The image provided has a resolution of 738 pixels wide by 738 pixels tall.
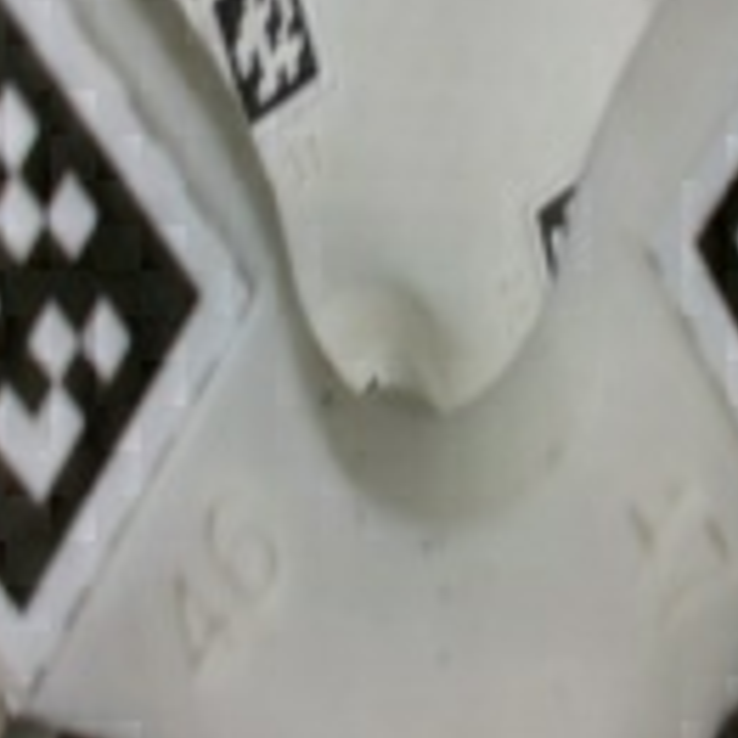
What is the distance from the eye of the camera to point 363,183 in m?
0.23

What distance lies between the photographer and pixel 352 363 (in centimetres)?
23.1

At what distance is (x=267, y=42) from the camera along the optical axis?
0.704 ft

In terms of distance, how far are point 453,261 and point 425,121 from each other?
23 millimetres

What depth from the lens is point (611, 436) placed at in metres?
0.07

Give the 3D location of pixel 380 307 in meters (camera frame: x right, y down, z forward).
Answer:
(0.003, -0.009, 0.231)

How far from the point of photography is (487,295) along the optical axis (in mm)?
237

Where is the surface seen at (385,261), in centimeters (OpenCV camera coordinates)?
(0.4, -1.6, 23.1)

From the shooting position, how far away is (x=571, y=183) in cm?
23.3

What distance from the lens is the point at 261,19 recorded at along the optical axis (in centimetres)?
21.3

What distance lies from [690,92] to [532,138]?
169mm

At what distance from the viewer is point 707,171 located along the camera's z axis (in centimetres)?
6.3

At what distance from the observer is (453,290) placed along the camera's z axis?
9.27 inches

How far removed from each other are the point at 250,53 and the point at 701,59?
0.16 m

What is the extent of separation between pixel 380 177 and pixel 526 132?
1.52 inches

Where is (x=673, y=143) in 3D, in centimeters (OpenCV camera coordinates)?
(2.2, -0.9, 6.3)

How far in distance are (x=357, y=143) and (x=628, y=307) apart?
0.16 m
